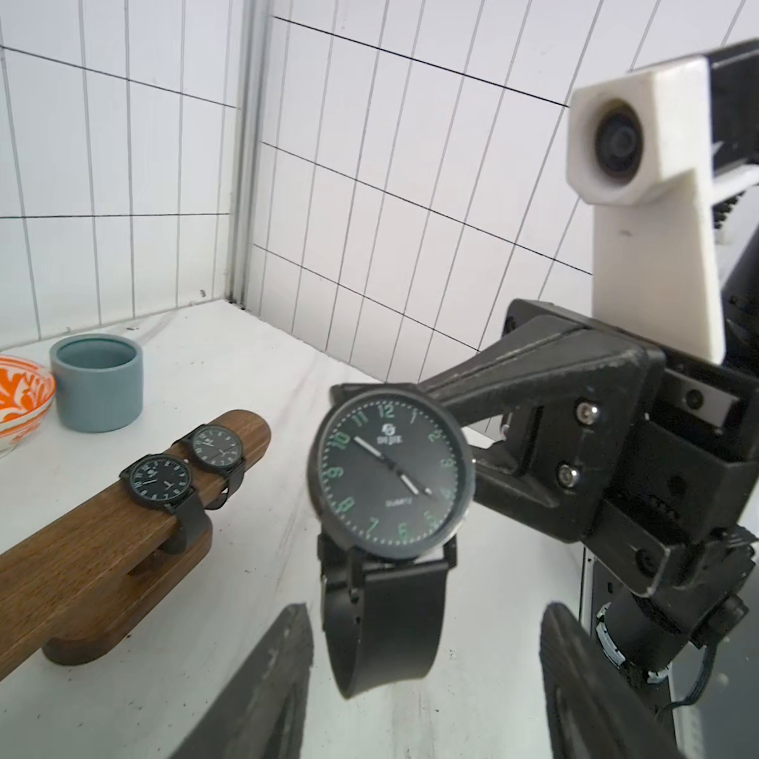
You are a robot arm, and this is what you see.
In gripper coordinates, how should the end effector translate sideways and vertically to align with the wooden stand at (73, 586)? It's 8 inches left and 4 inches down.
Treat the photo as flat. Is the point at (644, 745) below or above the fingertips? In the photo, the point at (644, 745) is below the fingertips.
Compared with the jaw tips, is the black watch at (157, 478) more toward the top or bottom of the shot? The black watch at (157, 478) is closer to the top edge than the jaw tips.
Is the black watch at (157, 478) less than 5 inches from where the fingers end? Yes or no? No.
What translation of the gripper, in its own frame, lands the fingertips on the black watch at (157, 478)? It's 7 inches left, 4 inches down and 7 inches forward in the gripper's frame.
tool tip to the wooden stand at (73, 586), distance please That's about 10 inches.
